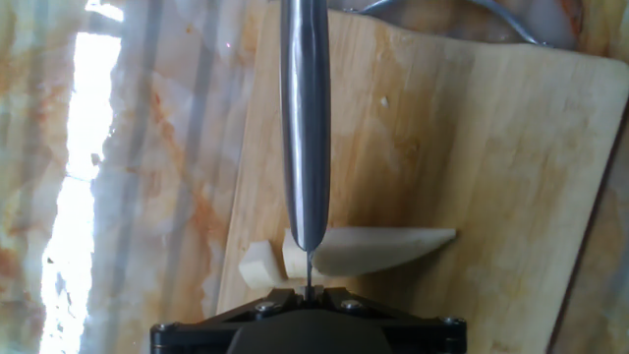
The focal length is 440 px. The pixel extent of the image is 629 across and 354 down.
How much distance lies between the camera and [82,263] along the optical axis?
0.35 m

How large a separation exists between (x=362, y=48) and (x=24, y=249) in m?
0.30

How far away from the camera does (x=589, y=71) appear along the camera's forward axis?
0.914ft

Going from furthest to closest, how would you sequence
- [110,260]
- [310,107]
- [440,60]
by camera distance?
[110,260]
[440,60]
[310,107]

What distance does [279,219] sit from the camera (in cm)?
31.3

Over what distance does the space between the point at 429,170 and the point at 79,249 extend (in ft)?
0.89

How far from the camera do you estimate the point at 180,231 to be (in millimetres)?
337

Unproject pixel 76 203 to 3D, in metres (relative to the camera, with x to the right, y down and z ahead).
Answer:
(-0.183, 0.023, 0.339)

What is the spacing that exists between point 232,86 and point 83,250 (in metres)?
0.17

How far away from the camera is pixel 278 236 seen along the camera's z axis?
1.033ft

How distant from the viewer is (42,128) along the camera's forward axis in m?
0.33

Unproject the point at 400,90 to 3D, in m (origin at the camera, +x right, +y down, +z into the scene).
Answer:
(0.054, -0.053, 0.289)

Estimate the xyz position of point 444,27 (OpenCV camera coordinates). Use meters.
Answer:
(0.083, -0.096, 0.292)

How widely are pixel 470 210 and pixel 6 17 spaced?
35.1 centimetres

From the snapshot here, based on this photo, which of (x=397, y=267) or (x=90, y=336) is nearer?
(x=397, y=267)

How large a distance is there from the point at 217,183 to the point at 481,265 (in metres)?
0.20

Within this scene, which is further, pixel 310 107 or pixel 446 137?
pixel 446 137

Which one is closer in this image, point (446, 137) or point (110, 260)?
point (446, 137)

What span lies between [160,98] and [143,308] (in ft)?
0.54

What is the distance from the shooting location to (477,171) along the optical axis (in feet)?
0.97

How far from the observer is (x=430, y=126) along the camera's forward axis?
29.2 centimetres

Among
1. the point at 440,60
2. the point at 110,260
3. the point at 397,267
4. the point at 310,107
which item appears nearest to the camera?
the point at 310,107

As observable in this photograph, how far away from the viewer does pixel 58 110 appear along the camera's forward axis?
0.33 metres
